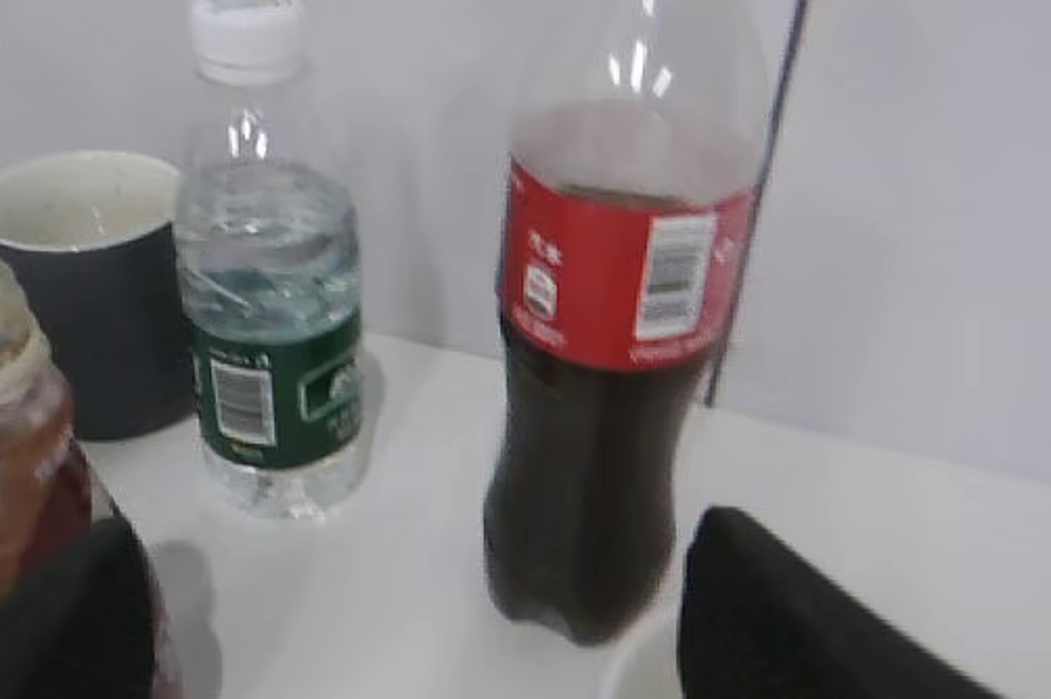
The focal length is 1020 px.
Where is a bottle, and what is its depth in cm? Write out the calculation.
Pixel: (266, 218)
Endpoints: (179, 256), (359, 251)
Size in the image = sqrt((359 - 179)^2 + (256 - 251)^2) = 180 px
Real size ≈ 5.6 cm
Depth = focal length * real size / size in the image = 1020 * 5.6 / 180 = 31.7 cm
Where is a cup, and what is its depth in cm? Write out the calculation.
Pixel: (76, 220)
Endpoints: (70, 154), (89, 438)
Size in the image = sqrt((89 - 70)^2 + (438 - 154)^2) = 285 px
Real size ≈ 11.3 cm
Depth = focal length * real size / size in the image = 1020 * 11.3 / 285 = 40.4 cm
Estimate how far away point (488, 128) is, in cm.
38.1
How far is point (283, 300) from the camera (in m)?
0.313
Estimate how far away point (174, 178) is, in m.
0.400
